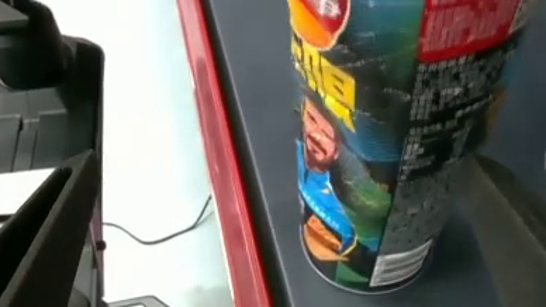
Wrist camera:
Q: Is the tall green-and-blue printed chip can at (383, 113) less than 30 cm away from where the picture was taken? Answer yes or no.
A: Yes.
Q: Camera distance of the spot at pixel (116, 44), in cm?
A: Roughly 187.9 cm from the viewpoint.
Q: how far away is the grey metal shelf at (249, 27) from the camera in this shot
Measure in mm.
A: I'd say 382 mm.
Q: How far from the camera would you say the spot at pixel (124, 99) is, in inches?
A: Close to 66.3 in.
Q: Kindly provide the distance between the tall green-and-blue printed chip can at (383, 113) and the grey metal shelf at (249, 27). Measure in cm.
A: About 27.3 cm.
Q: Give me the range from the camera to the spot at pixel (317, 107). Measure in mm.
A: It's roughly 146 mm from the lens.
